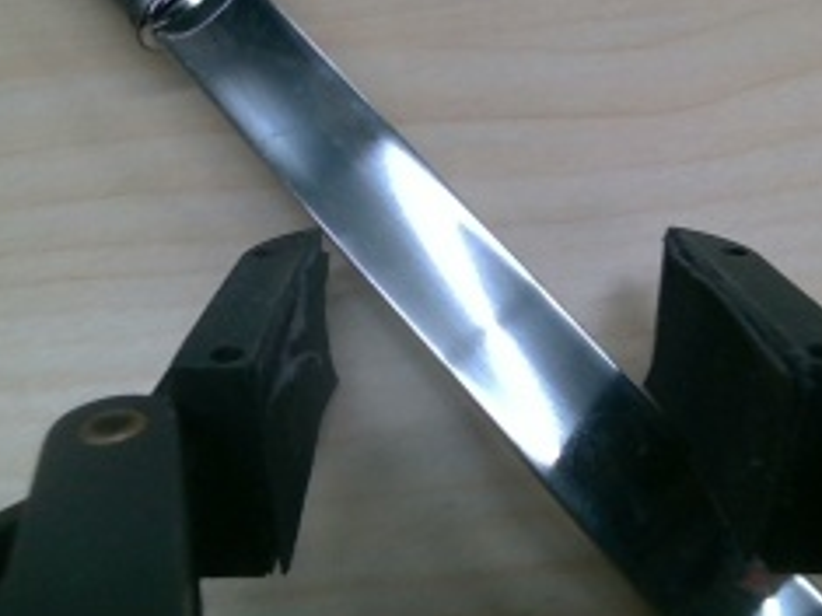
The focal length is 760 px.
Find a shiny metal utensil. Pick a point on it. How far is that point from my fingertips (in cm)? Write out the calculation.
Where the fingertips would meet: pixel (485, 292), depth: about 11.4 cm
Shiny metal utensil: pixel (561, 400), depth: about 8.7 cm
Ahead = object depth - fingertip depth = 8.7 - 11.4 = -2.7 cm
Right of the fingertips: about 0.7 cm
Down from the fingertips: about 1.1 cm
Distance = sqrt(ahead^2 + right^2 + down^2) = sqrt((-2.7)^2 + 0.7^2 + 1.1^2) = 3.0 cm
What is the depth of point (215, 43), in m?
0.113
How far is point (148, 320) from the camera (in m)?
0.112
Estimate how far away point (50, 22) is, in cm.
12.8
